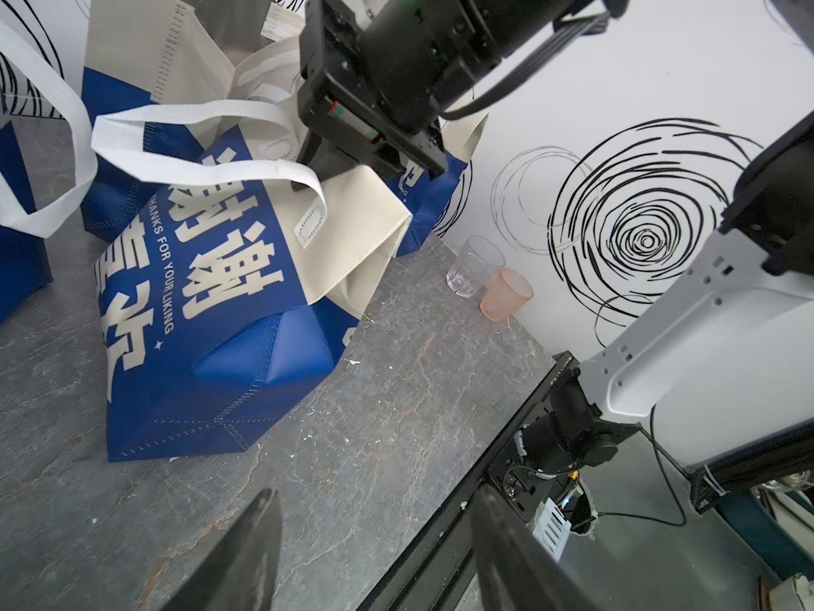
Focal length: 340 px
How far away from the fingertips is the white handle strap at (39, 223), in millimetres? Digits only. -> 235
